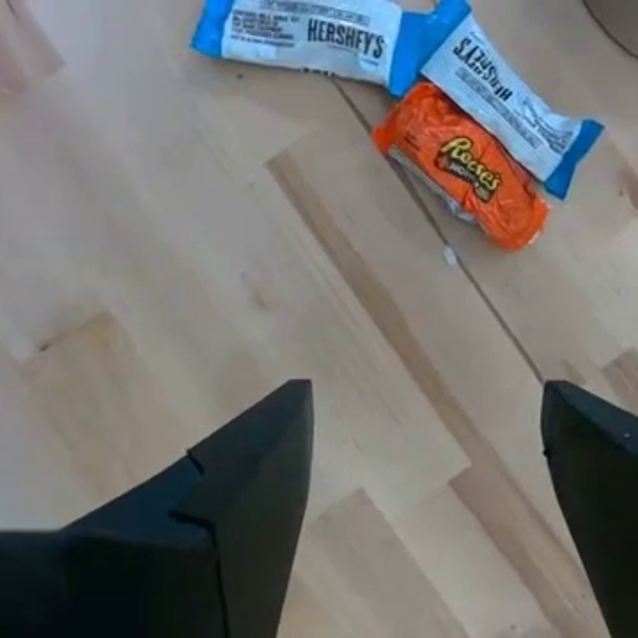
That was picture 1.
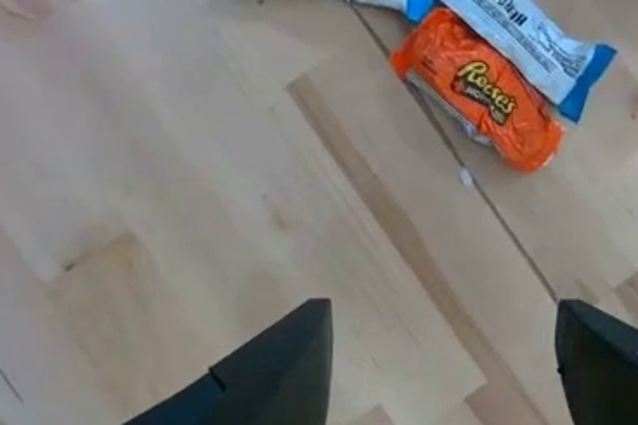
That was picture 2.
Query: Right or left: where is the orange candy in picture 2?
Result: right
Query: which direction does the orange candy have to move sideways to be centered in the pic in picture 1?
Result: left
